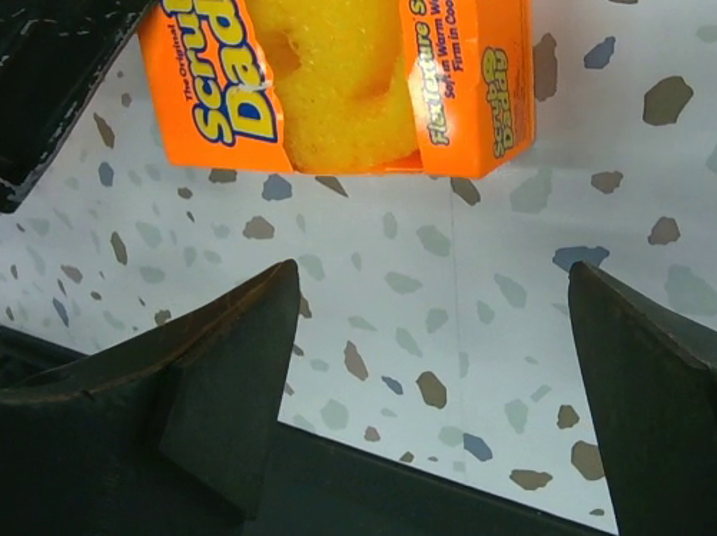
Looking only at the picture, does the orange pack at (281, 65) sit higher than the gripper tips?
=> Yes.
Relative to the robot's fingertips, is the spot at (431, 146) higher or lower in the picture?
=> Higher.
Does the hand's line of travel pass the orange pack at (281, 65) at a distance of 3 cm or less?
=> No.
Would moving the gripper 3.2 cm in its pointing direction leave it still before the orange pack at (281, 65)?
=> Yes.
